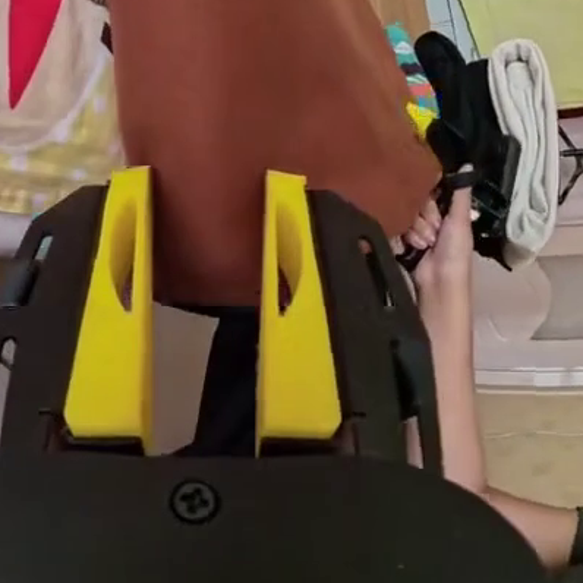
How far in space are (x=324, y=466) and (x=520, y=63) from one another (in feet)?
2.93

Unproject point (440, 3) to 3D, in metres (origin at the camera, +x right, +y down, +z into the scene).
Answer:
(1.024, -1.706, 2.109)

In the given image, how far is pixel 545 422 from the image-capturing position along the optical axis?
4.874 feet

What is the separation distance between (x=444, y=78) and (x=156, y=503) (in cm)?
85.7

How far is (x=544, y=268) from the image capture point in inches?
95.69

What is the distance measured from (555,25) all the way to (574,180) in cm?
95.5

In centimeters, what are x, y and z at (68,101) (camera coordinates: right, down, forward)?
(-9.2, -7.6, 14.1)

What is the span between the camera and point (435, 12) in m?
2.11

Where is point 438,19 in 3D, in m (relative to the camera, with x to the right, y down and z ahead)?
(0.993, -1.591, 2.129)

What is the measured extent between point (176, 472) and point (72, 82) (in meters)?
0.16

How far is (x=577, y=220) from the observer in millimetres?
2332

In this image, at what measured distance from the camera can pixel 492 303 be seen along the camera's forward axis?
8.439ft

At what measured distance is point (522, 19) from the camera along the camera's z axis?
1964mm

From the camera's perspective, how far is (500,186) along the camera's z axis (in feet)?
2.18

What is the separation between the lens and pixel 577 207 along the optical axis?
2322mm

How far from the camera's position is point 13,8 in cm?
10.3

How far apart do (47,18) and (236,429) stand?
448 millimetres
